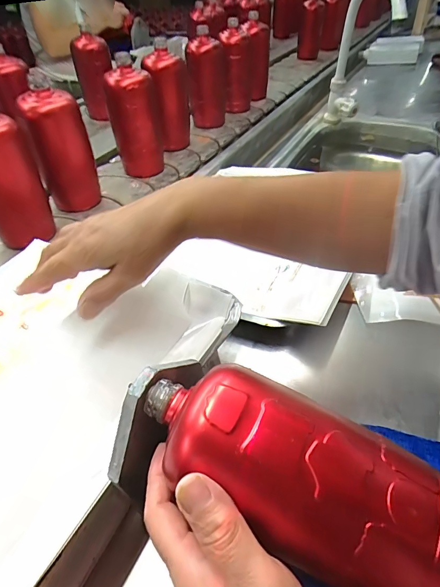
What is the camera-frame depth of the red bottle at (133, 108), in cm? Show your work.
Edges: (122, 52), (144, 178)
True size parallel to the image plane ≈ 22.9 cm
Size in the image = √((144 - 122)² + (178 - 52)²) = 128 px
Focal length ≈ 360 px
Distance from the camera = focal length · true size / size in the image = 360 · 22.9 / 128 = 64.4 cm
